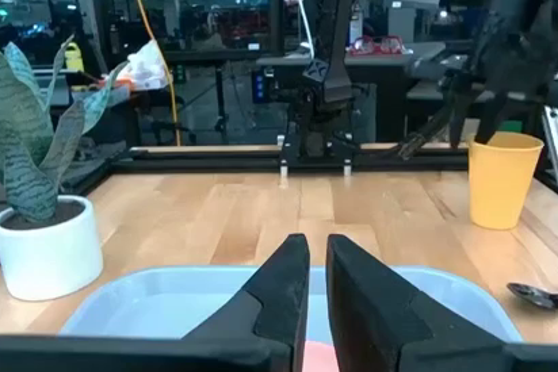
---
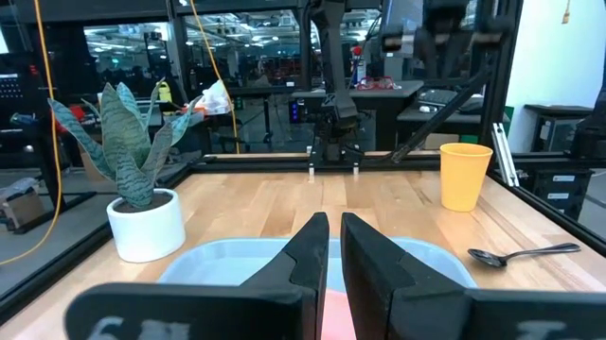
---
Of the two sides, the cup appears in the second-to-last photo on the right.
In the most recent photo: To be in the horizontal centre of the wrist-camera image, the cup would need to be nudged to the left.
